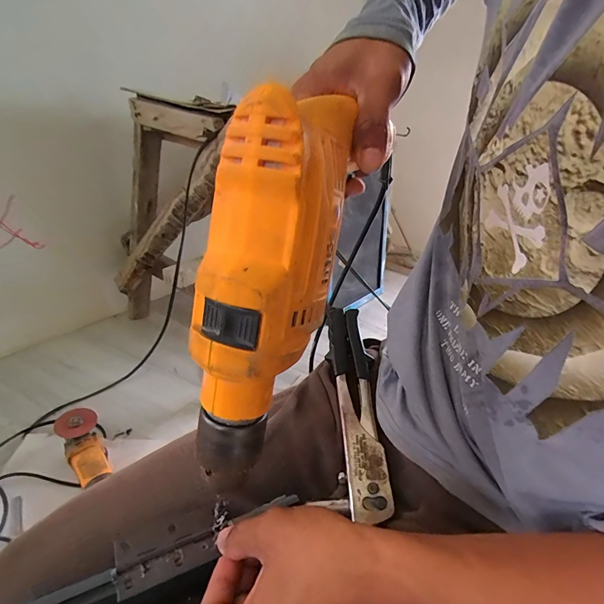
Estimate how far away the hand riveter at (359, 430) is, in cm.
36.1
